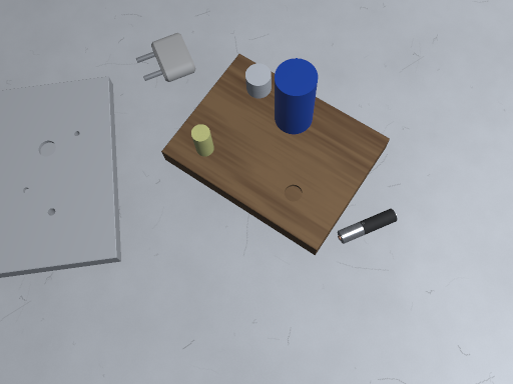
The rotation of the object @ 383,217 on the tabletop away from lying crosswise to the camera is 23 deg.
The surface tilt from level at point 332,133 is 0 deg.
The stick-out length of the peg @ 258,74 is 0.02 m.
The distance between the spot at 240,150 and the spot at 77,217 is 0.13 m.
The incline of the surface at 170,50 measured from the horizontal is 0 deg.
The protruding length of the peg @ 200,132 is 0.03 m.
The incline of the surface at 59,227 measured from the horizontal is 0 deg.
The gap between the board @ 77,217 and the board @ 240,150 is 0.04 m.
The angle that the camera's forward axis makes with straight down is 20 deg.
